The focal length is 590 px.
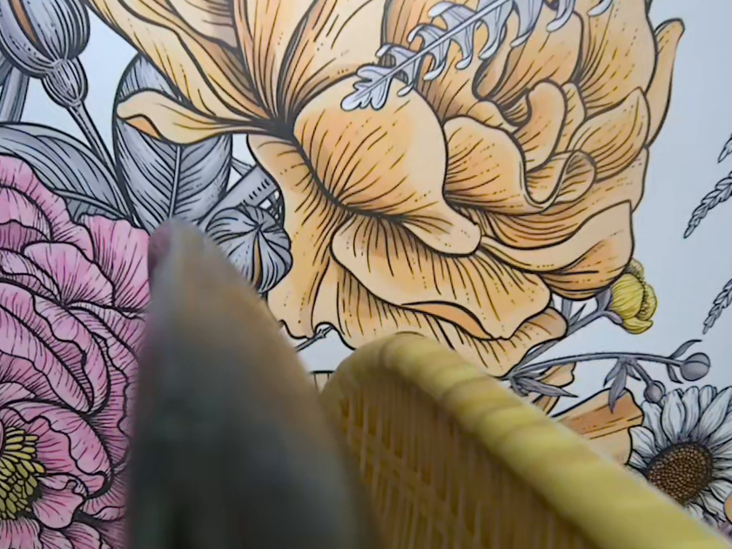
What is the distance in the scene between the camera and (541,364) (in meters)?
0.39

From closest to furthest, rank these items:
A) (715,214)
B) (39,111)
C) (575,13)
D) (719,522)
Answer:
1. (39,111)
2. (575,13)
3. (715,214)
4. (719,522)

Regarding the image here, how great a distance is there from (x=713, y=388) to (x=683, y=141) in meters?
0.16

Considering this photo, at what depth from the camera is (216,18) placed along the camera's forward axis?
1.056 feet

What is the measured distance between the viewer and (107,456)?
1.193ft

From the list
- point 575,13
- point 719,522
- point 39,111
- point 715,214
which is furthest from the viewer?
point 719,522

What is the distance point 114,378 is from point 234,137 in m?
0.15

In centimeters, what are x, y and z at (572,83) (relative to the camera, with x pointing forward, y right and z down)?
(35.4, 11.4, -9.5)

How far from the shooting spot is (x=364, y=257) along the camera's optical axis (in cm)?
35.9

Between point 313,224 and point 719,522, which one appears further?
point 719,522

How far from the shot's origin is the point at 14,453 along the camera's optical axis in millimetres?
355

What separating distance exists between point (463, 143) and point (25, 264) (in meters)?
0.26

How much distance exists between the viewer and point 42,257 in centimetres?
33.3

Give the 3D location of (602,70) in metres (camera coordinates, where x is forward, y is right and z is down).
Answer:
(0.355, 0.131, -0.101)

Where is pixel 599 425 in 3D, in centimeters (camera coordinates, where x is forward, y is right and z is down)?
(41.1, 16.6, 10.3)

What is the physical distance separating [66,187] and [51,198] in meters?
0.01

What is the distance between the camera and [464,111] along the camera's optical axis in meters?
0.35

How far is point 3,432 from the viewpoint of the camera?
351 mm

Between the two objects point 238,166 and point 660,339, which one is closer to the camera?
point 238,166

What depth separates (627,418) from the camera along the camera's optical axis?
41.3 cm

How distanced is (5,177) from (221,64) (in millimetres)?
130

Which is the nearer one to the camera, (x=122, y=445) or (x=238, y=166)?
(x=238, y=166)

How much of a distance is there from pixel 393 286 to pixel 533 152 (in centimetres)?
10.7
